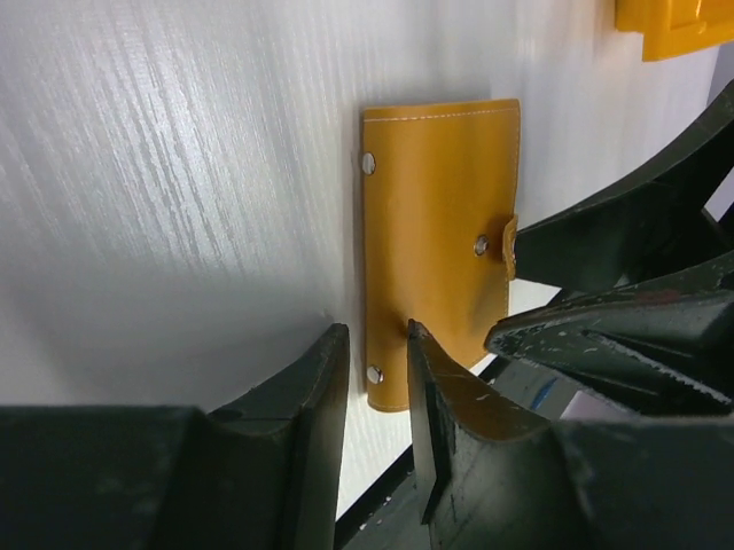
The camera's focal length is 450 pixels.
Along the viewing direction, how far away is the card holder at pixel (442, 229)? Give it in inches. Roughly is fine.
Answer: 6 inches
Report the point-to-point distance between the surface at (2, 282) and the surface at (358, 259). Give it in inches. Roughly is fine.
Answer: 4 inches
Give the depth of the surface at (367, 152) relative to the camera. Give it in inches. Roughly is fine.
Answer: 5 inches
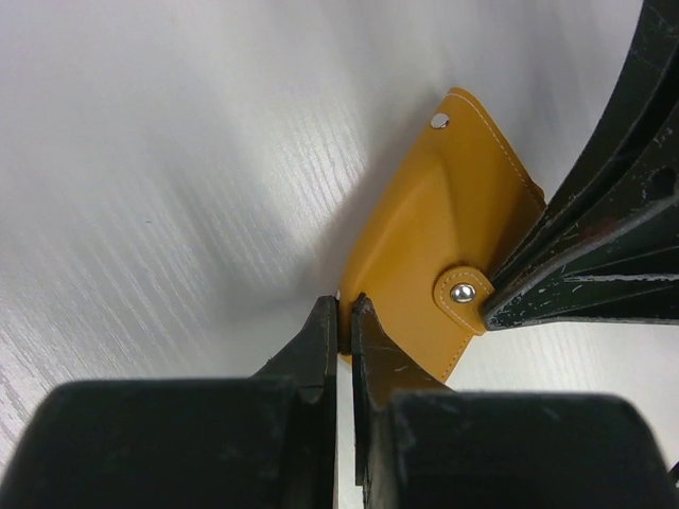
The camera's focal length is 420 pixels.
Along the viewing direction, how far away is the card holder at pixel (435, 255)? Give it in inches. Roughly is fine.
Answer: 6 inches
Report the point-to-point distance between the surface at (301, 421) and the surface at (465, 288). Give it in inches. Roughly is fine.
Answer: 5 inches
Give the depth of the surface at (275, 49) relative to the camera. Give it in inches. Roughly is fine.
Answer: 5 inches
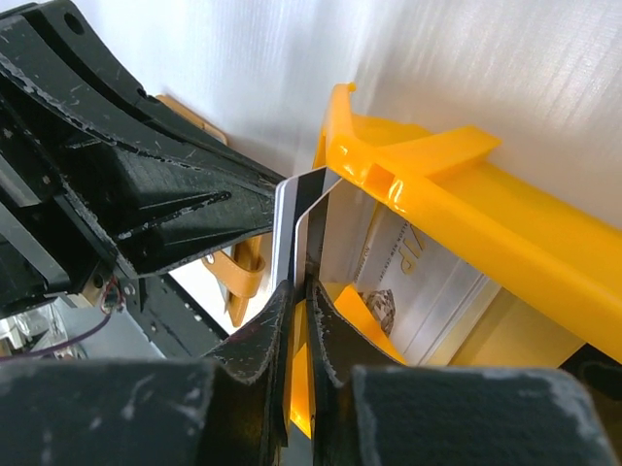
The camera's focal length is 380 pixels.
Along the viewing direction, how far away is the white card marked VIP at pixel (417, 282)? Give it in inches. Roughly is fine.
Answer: 7 inches
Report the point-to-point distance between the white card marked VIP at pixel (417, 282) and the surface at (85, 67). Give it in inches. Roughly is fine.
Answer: 6 inches
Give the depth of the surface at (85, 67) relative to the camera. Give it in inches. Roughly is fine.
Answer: 5 inches
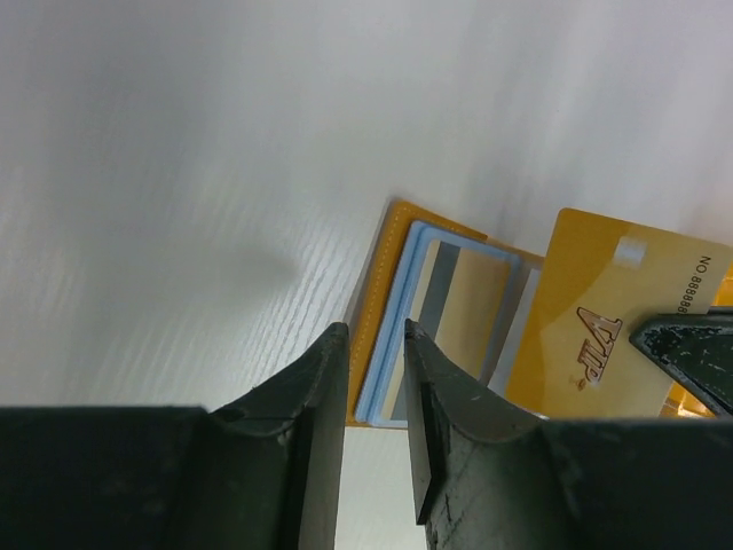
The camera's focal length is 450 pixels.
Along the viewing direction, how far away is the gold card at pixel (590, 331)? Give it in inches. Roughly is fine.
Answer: 7 inches
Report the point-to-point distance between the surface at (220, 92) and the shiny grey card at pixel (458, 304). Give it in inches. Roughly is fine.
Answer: 5 inches
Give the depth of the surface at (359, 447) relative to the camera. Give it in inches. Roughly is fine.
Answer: 8 inches
